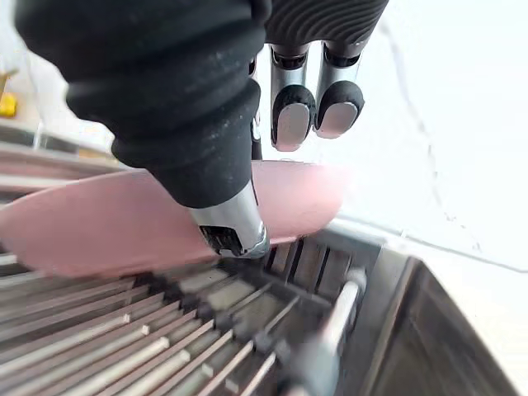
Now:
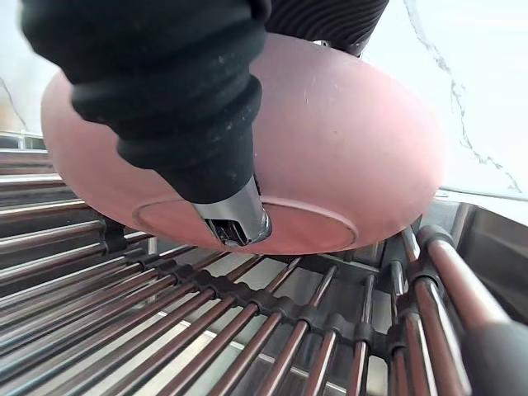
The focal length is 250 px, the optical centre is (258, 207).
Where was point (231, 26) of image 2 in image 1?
on the gripper
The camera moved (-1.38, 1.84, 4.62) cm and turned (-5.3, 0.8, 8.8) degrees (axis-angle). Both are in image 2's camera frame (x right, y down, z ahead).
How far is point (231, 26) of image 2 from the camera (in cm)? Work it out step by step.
In image 1: it moves with the camera, so can't triangulate
Depth by eye ≈ 4.3 cm
